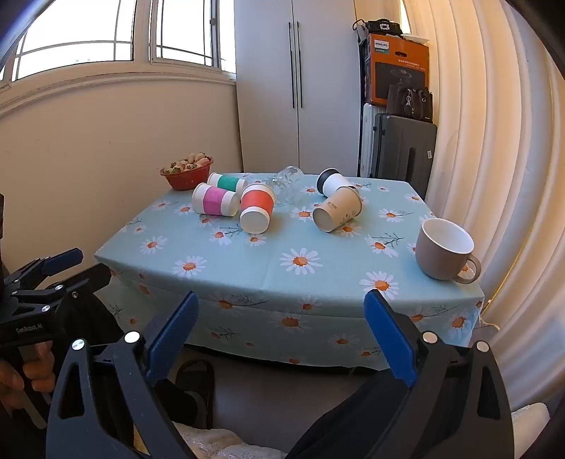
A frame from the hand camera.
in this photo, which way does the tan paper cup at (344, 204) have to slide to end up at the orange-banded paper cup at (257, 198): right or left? left
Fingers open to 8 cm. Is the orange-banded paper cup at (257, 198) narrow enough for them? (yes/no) Yes
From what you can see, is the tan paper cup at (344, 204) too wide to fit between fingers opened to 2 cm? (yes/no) Yes
